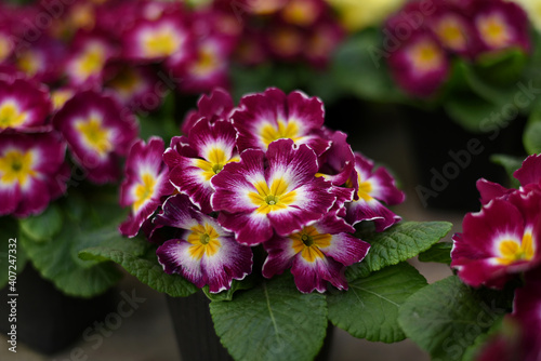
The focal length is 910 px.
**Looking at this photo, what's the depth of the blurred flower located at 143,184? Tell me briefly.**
Approximately 41.2 cm.

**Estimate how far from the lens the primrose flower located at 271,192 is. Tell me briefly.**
I'd say 37.5 cm.

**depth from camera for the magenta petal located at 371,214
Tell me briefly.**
The magenta petal located at 371,214 sits about 38.1 cm away.

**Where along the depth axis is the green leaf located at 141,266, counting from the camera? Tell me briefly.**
I'd estimate 38.4 cm.

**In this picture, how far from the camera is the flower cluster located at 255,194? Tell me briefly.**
Close to 37.2 cm.

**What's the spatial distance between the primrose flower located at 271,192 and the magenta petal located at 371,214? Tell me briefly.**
Just about 4.4 cm.

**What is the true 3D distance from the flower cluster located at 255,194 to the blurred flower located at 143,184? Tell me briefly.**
It's about 6.5 cm.

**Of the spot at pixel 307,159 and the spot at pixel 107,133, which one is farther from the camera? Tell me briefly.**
The spot at pixel 107,133.

